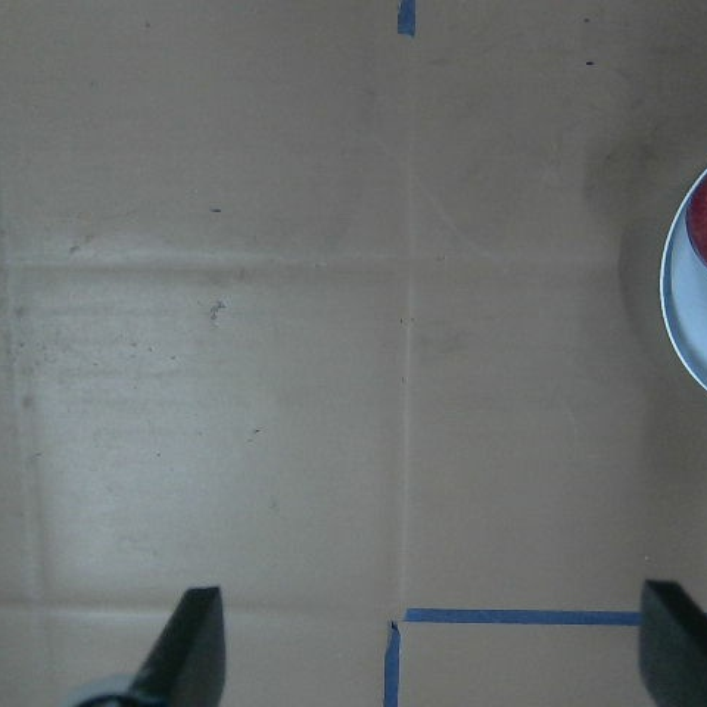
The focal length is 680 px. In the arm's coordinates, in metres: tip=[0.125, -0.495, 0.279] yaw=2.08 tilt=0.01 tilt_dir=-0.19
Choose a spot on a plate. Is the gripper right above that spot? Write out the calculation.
Plate: pixel (703, 308)
Where the gripper would land: (402, 399)
Gap right in the image ≈ 0.180 m
Gap up in the image ≈ 0.054 m
Image right, in the arm's axes = (cos(yaw), sin(yaw)) = (cos(2.08), sin(2.08)) = (-0.487, 0.873)
Image up, in the arm's axes = (-sin(yaw), cos(yaw)) = (-0.873, -0.487)
Move = gap right × image right + gap up × image up = 0.180 × (-0.487, 0.873) + 0.054 × (-0.873, -0.487) = (-0.135, 0.131) m
Target = tip + move = (0.125, -0.495) + (-0.135, 0.131) = (-0.010, -0.364) m
Length of the move = √((-0.135)² + 0.131²) = 0.188 m
Lined up (within 0.02 m)? 0.188 ≥ 0.02, so no
